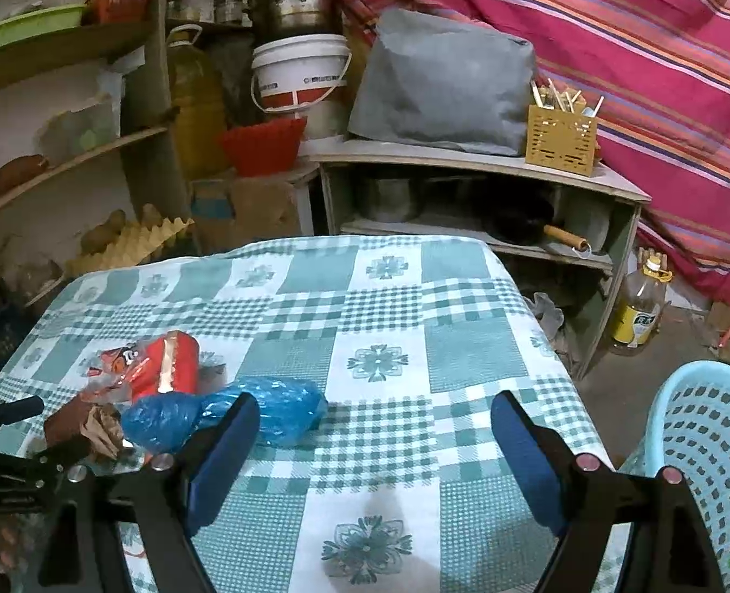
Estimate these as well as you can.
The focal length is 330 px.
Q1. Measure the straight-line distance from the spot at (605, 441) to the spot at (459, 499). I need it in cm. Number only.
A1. 76.1

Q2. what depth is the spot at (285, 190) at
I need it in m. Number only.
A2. 0.659

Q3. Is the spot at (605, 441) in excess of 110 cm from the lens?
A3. Nope.

